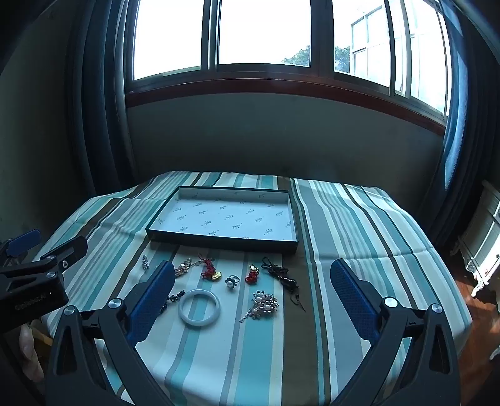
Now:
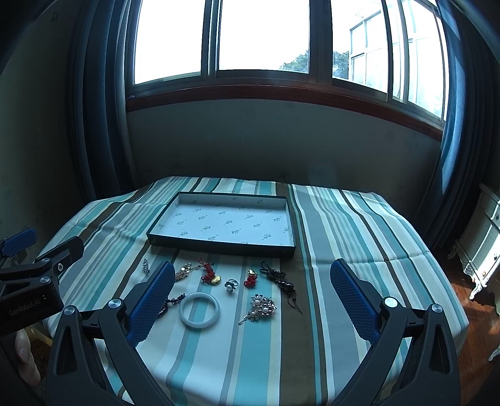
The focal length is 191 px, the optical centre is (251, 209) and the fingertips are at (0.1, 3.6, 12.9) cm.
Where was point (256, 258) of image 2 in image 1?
[258, 254]
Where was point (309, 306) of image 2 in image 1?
[312, 303]
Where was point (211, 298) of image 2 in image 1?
[212, 294]
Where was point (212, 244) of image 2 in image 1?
[213, 239]
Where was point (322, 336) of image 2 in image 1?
[326, 334]
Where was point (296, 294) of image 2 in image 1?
[299, 291]
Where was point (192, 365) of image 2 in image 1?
[192, 364]
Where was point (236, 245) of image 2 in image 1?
[237, 240]
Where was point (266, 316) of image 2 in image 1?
[267, 314]
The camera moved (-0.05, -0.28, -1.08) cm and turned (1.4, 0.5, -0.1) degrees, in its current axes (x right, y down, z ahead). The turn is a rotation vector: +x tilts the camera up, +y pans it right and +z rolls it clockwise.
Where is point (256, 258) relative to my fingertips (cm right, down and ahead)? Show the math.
Same point in image 1: (258, 254)
Lens distortion: small
Corrected for the turn = (258, 254) rotated by (-1.4, -0.5, 0.1) degrees = (256, 259)
Shift in y = 259 - 258 = 1 px, too small to triangulate
Estimated depth ≈ 38.9 cm
Right of the camera ≈ 1.1 cm
Down from the camera ≈ 10.3 cm
Offset = (right, down, depth) - fingertips = (1.1, 10.3, 38.9) - (0.1, 3.6, 12.9) = (1.0, 6.7, 26.0) cm
Between the fingers? no
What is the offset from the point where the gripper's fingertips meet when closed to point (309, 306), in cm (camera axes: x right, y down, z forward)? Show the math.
Same point in image 1: (312, 303)
Lens distortion: too large to triangulate
Estimated depth ≈ 28.9 cm
Right of the camera ≈ 10.1 cm
Down from the camera ≈ 16.8 cm
Offset = (right, down, depth) - fingertips = (10.1, 16.8, 28.9) - (0.1, 3.6, 12.9) = (10.0, 13.2, 16.0) cm
Between the fingers? no
